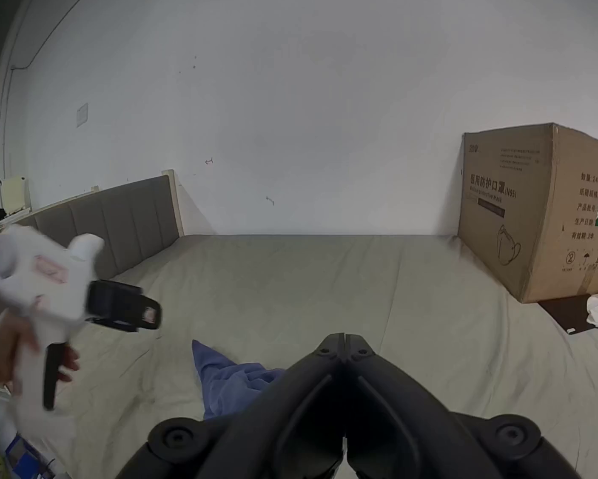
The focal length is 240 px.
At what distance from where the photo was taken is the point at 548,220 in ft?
1.21

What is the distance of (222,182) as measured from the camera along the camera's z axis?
1213 mm

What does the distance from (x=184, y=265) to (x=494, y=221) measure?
1168 mm

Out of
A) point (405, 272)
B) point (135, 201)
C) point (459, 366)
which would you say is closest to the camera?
point (459, 366)

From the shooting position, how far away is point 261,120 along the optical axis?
1.06 metres

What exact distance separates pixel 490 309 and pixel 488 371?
219 millimetres

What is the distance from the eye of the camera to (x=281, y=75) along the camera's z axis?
0.97m

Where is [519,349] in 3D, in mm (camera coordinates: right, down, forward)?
(441, 237, 319)

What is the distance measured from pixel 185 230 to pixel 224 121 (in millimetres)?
660

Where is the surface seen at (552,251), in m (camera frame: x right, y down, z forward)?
(0.644, 0.037, 0.382)

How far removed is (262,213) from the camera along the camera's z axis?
1.22m

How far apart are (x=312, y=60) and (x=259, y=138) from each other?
44.7 centimetres

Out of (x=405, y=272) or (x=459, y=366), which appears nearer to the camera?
(x=459, y=366)

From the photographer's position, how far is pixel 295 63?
930 millimetres

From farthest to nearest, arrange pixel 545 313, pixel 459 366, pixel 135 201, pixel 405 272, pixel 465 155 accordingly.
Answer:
pixel 135 201
pixel 465 155
pixel 405 272
pixel 545 313
pixel 459 366

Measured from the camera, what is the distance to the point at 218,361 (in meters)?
0.42

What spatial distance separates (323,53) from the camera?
2.901ft

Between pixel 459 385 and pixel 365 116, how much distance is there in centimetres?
102.6

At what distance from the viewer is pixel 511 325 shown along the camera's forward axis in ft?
1.28

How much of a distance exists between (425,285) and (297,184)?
738 mm

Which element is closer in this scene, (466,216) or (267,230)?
(466,216)

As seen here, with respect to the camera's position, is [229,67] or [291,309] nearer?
[291,309]

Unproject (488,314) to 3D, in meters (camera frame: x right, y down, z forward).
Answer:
(0.458, 0.190, 0.450)
